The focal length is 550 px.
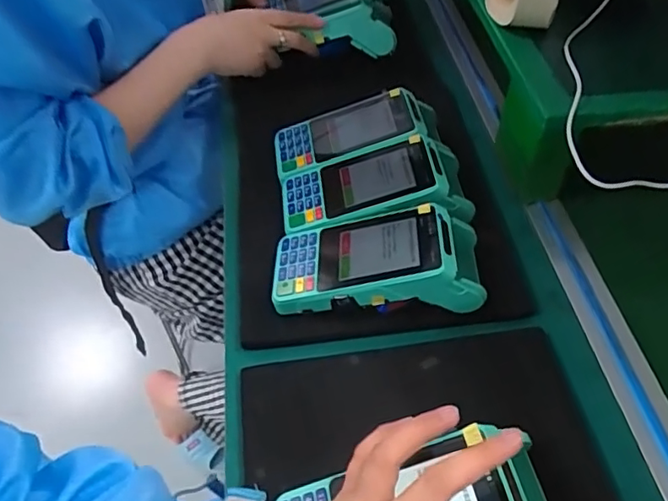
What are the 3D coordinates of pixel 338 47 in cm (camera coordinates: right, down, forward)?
(0.6, -23.1, 63.9)

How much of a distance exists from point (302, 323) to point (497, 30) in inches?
13.51

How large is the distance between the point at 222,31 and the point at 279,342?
32.5 centimetres

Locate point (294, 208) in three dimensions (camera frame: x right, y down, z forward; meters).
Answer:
(-0.035, -0.038, 0.505)

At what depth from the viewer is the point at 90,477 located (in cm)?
34.3

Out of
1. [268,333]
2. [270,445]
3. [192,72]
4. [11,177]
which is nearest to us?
[270,445]

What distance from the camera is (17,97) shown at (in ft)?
1.615

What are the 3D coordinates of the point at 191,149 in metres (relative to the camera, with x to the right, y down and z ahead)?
(-0.168, -0.120, 0.682)

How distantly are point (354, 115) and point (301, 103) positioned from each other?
0.143m

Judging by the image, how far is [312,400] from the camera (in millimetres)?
414

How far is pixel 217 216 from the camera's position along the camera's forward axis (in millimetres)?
736

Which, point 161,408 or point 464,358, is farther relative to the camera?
point 161,408

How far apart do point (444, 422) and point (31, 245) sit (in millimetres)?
2342

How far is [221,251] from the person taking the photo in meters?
0.733

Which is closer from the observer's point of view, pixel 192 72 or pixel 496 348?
pixel 496 348

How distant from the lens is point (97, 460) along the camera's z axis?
353 millimetres

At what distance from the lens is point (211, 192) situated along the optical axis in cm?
71.7

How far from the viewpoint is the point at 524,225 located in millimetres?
528

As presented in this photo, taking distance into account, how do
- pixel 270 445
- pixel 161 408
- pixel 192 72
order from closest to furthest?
pixel 270 445
pixel 192 72
pixel 161 408

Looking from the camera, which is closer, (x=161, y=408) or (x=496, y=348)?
(x=496, y=348)

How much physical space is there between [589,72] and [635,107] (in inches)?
3.87

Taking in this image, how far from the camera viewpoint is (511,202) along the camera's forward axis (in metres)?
0.550

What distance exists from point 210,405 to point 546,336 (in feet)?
2.353
